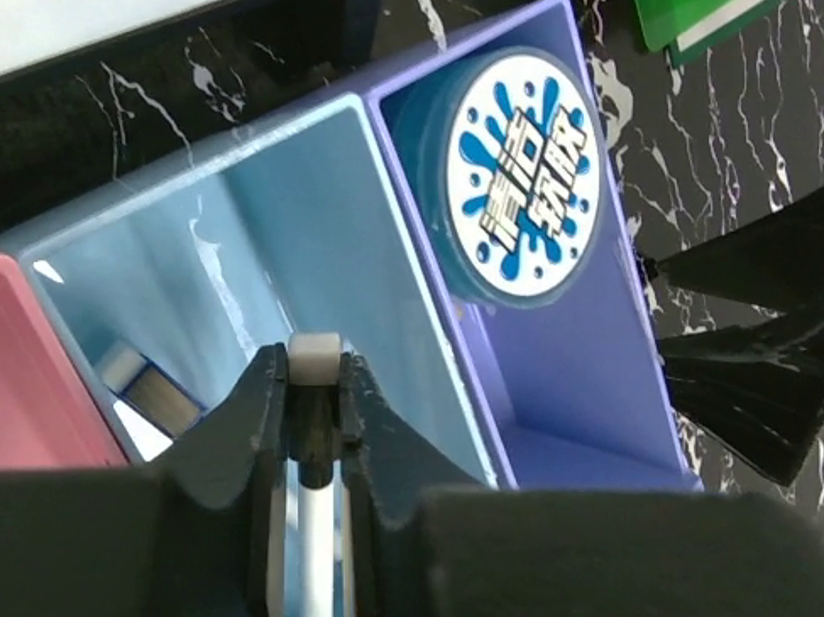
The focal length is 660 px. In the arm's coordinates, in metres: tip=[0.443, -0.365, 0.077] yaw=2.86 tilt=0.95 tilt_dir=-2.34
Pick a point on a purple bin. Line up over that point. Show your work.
Purple bin: at (565, 384)
Where the gripper would land: (214, 335)
Error right in the image: about 0.124 m
Error up in the image: about -0.022 m
Image right, in the arm's axes = (cos(yaw), sin(yaw)) = (cos(2.86), sin(2.86)) = (-0.961, 0.278)
Image up, in the arm's axes = (-sin(yaw), cos(yaw)) = (-0.278, -0.961)
Move = error right * image right + error up * image up = 0.124 * (-0.961, 0.278) + (-0.022) * (-0.278, -0.961) = (-0.113, 0.056) m
Goal = tip + move = (0.443, -0.365) + (-0.113, 0.056) = (0.330, -0.309) m
Distance to move = sqrt((-0.113)^2 + 0.056^2) = 0.126 m
Already lined up (within 0.02 m)? 0.126 >= 0.02, so no
